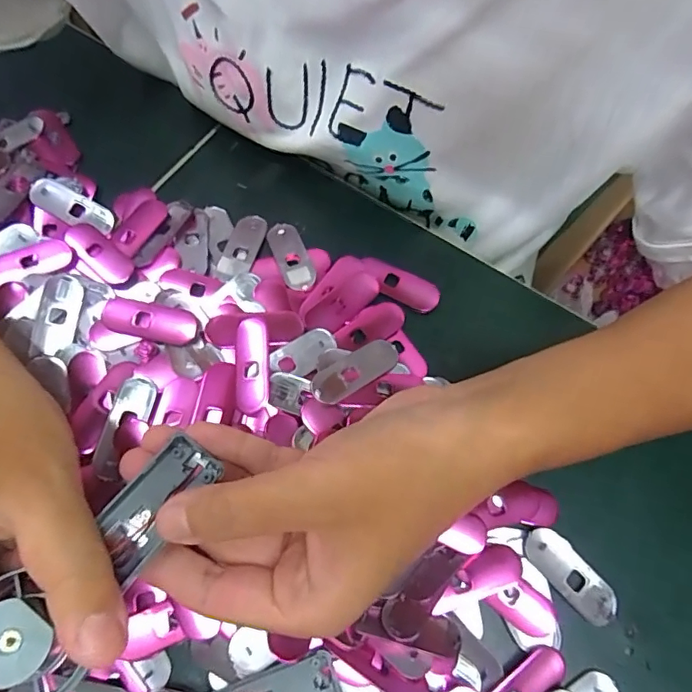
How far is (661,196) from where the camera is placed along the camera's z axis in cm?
27.9

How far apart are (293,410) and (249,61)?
176 mm

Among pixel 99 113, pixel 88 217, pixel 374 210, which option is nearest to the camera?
pixel 88 217

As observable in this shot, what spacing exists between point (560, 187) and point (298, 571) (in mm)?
223

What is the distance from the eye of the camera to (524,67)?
0.220m

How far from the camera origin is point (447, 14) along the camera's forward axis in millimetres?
217

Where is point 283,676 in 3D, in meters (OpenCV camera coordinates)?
(-0.026, 0.136, 0.211)

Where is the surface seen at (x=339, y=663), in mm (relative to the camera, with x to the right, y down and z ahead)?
(-3, 133, 214)

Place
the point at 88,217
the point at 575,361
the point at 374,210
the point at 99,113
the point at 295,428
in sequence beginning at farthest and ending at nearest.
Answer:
1. the point at 99,113
2. the point at 374,210
3. the point at 88,217
4. the point at 295,428
5. the point at 575,361

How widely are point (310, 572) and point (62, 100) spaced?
0.373 m

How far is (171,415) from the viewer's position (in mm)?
251

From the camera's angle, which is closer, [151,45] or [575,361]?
[575,361]

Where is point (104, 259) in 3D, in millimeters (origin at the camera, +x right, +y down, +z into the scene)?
(-134, -48, 284)

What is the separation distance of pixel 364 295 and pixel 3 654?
0.699 ft

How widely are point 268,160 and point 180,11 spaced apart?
0.090m

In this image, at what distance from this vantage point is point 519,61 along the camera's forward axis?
0.219m

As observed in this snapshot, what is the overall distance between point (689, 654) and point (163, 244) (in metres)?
0.331

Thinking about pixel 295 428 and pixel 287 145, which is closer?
pixel 295 428

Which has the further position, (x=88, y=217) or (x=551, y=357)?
(x=88, y=217)

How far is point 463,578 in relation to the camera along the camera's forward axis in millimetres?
231

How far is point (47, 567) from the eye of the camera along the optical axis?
146 mm

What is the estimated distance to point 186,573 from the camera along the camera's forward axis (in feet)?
0.583

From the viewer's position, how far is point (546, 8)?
0.202m
